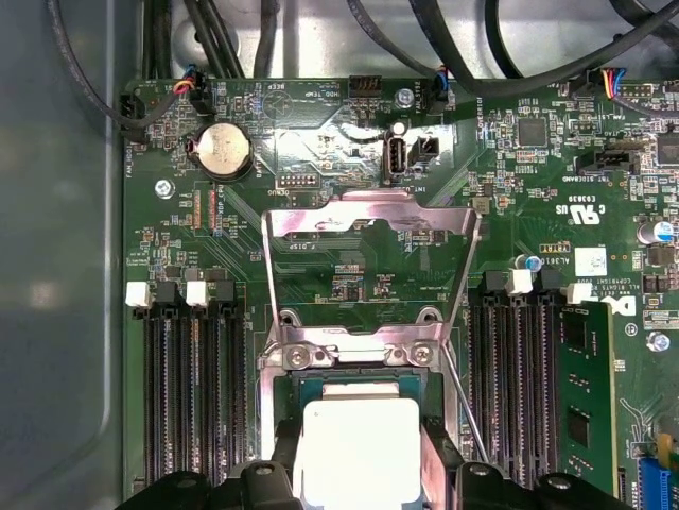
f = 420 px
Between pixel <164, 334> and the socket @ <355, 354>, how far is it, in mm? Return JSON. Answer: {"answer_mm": 72}
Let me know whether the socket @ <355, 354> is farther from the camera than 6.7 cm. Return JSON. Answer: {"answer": true}
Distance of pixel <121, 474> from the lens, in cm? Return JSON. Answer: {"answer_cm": 15.9}
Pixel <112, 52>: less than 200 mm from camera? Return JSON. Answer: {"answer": true}
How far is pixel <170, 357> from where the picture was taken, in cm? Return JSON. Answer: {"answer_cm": 15.8}
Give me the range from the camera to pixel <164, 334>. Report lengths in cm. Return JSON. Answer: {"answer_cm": 15.7}
